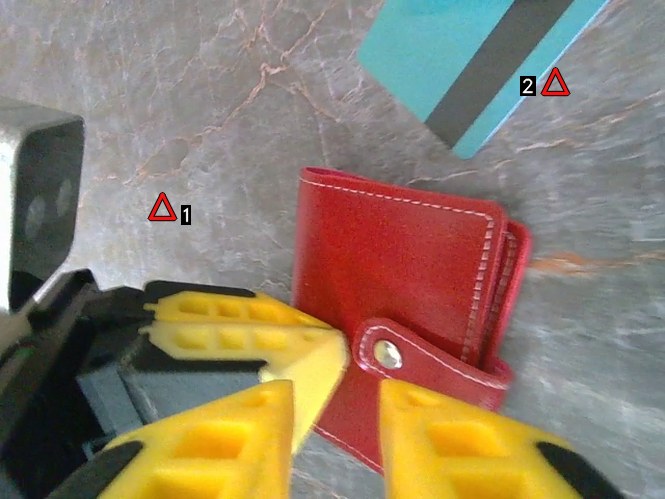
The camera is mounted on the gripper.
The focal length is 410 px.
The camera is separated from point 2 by 10.1 centimeters.
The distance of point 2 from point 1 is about 20.8 centimeters.
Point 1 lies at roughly 23.7 centimeters from the camera.
